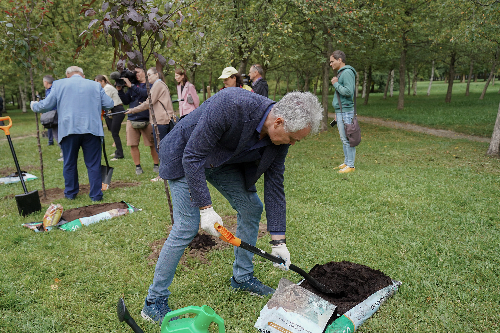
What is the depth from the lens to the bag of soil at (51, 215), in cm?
395.3
